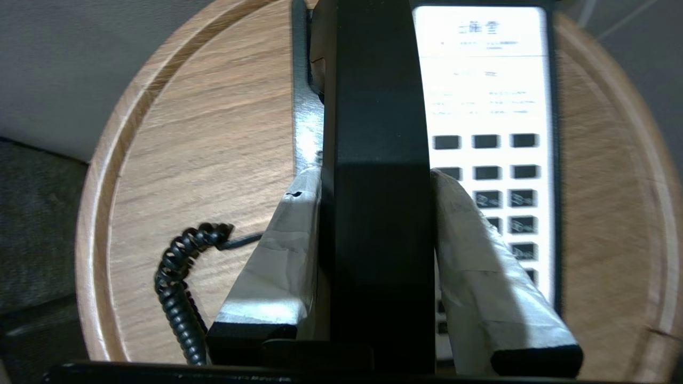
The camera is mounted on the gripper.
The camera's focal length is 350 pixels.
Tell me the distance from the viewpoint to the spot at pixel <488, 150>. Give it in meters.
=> 0.199
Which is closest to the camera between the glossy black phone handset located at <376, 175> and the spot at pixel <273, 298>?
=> spot at pixel <273, 298>
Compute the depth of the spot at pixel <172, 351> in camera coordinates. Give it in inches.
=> 8.8
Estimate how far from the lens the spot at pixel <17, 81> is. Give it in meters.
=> 0.434
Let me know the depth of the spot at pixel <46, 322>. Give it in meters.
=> 0.537
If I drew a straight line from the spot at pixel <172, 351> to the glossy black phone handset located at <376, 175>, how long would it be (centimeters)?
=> 20.5
